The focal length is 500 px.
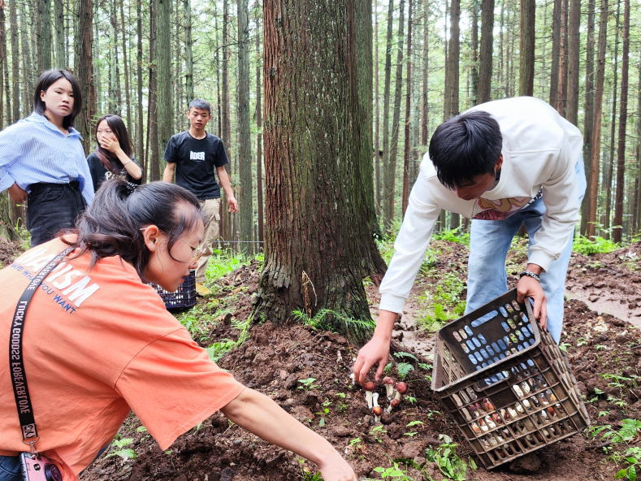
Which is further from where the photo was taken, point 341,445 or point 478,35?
point 478,35

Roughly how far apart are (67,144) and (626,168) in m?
27.1

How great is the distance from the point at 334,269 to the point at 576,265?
6.44m

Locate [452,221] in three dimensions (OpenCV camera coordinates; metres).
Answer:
(5.60, -0.82, 20.95)

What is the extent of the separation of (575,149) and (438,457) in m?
1.86

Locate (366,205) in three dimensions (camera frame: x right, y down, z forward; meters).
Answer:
(0.65, -0.50, 6.90)

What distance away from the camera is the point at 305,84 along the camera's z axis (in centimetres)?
332

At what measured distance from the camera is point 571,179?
104 inches

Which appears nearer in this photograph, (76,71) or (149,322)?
(149,322)

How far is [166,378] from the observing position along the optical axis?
1.53m

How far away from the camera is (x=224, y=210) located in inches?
901

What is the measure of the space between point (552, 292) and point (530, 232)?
454 mm

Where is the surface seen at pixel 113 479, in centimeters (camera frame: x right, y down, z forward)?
(-95, 110, 230)

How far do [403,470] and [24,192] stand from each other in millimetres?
3447

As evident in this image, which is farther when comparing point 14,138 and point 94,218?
point 14,138

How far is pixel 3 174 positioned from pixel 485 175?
346cm

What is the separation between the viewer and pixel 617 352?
3885 mm

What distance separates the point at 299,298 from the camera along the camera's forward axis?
335 centimetres

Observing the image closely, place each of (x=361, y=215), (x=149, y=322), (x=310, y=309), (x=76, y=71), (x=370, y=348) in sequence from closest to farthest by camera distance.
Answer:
1. (x=149, y=322)
2. (x=370, y=348)
3. (x=310, y=309)
4. (x=361, y=215)
5. (x=76, y=71)

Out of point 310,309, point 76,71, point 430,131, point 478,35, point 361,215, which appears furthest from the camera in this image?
point 430,131

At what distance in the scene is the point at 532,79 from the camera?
31.3 ft

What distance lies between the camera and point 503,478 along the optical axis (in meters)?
2.50

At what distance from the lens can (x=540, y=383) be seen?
2.41 meters
